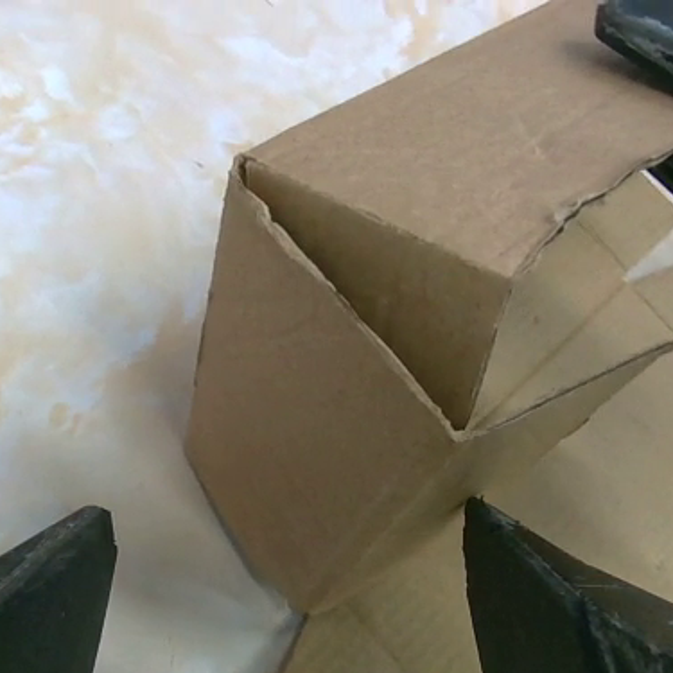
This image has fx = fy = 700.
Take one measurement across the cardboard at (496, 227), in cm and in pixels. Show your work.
Physical span ≈ 12.1 cm
Edges: (188, 458), (668, 99)
Span in pixels = √((668 − 188)² + (458 − 99)²) = 599 px
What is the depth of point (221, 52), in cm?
24.0
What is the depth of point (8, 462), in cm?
16.7
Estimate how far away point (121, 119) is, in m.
0.22
